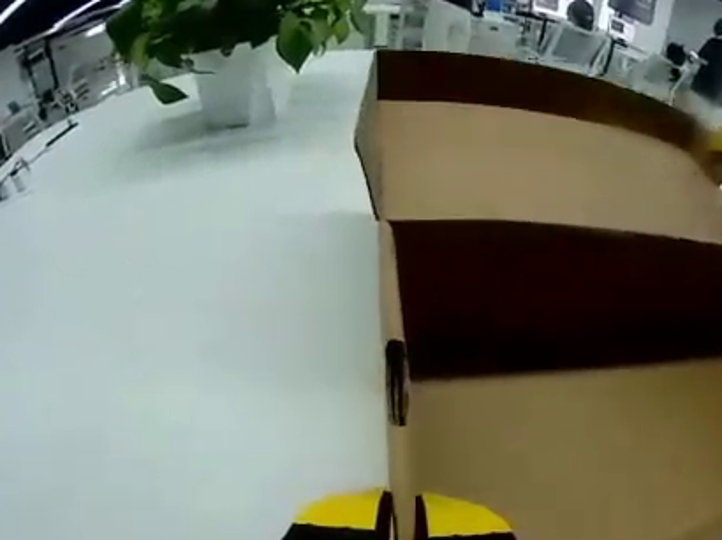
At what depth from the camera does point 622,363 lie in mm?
183

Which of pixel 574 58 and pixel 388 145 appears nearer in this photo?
pixel 388 145

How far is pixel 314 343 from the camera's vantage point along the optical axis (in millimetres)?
222

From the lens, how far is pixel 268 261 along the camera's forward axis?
0.913ft

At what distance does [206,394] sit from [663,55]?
128.84 inches

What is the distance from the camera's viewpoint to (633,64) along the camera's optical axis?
6.783 ft

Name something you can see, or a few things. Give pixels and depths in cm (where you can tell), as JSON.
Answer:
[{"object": "brown cardboard shoe box", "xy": [617, 444], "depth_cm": 14.9}, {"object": "white table", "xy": [124, 322], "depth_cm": 24.3}, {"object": "potted green plant", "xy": [236, 13]}]

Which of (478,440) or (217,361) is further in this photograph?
(217,361)

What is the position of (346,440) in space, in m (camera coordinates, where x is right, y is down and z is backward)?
(-0.009, 0.087, -0.177)

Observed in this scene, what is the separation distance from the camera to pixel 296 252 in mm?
284

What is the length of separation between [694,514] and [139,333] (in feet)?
1.243

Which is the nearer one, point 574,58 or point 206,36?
point 206,36

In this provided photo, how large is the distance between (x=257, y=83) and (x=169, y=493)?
0.474 meters

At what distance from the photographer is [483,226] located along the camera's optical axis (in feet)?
0.488

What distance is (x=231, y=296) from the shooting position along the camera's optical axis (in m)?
0.255

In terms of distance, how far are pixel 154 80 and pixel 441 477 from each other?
24.37 inches

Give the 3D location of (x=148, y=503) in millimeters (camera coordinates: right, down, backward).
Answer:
(-123, 121, -149)

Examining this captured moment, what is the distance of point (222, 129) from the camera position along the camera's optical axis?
49.8 centimetres
